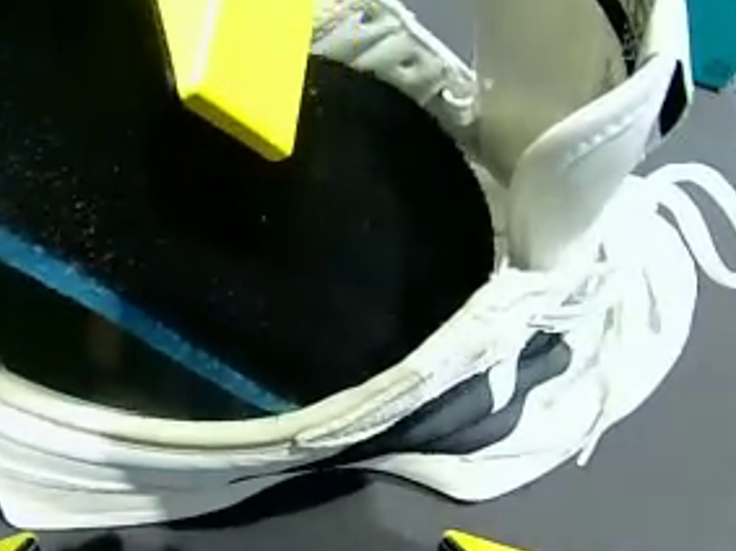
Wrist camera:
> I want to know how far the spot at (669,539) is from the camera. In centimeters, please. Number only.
20.4
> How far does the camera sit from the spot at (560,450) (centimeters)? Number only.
17.8
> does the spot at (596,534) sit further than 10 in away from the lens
No
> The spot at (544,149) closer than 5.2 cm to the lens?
No
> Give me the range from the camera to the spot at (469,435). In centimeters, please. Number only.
15.0
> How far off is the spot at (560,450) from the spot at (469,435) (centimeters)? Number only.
5.0
